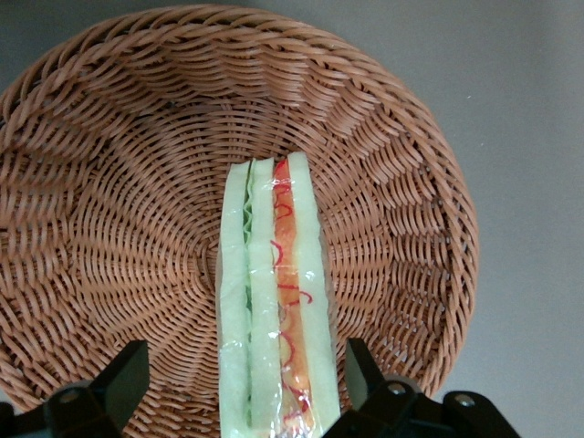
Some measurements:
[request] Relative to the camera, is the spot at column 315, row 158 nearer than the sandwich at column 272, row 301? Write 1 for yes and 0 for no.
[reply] 0
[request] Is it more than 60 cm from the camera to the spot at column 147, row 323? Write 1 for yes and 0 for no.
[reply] 0
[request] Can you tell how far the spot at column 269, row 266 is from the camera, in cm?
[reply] 16.6 cm.
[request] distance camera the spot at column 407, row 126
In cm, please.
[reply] 18.5 cm.
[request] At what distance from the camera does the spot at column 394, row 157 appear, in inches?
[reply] 8.1 in.
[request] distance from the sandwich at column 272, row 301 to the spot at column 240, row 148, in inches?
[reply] 4.3 in.
